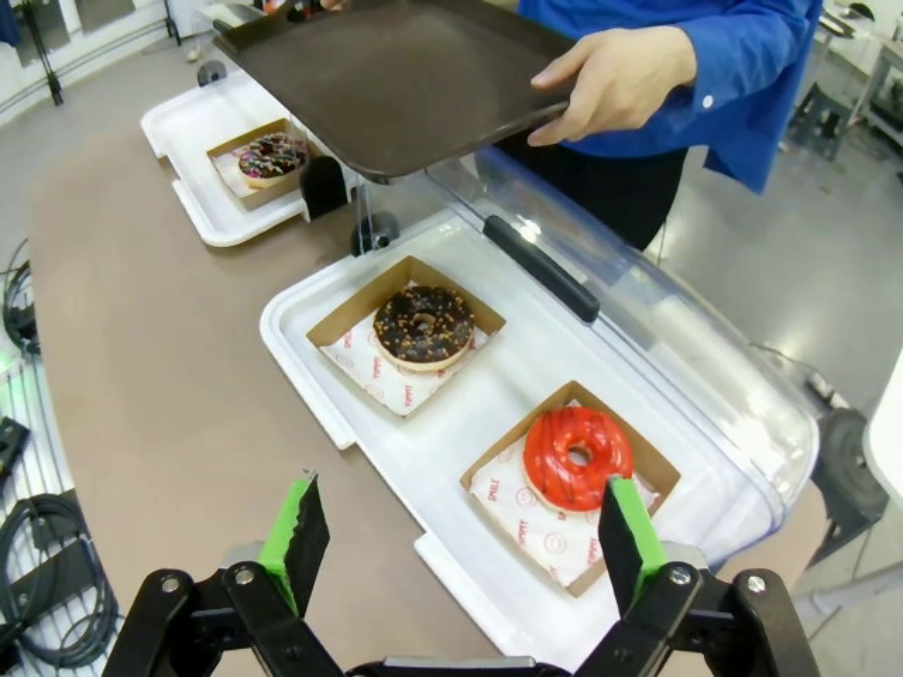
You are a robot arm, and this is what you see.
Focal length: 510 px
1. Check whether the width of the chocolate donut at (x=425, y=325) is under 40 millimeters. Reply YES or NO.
NO.
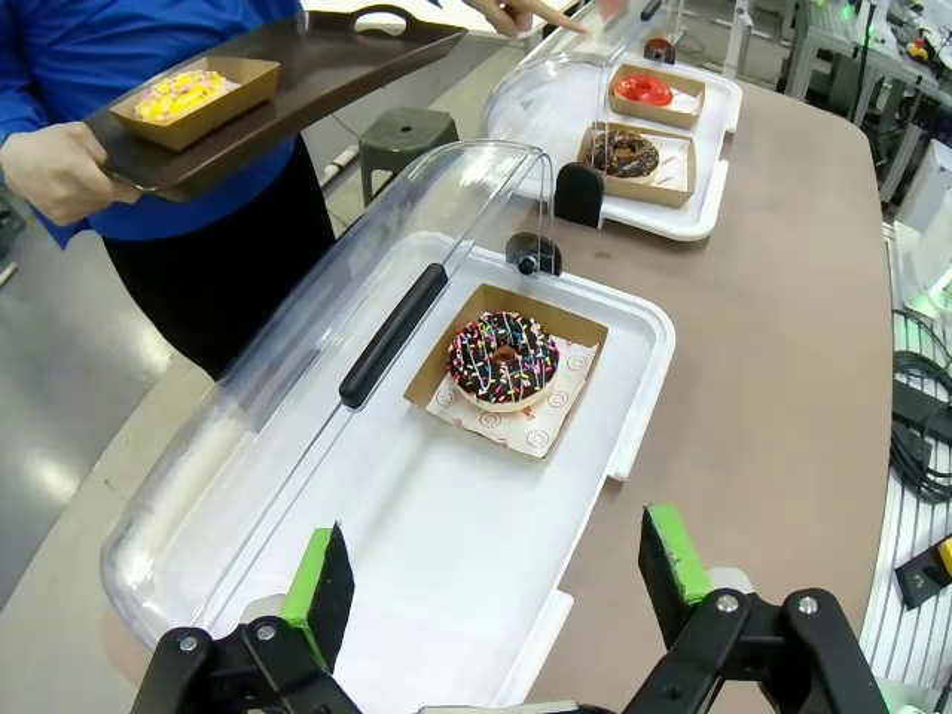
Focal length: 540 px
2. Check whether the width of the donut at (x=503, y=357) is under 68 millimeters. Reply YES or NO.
NO.
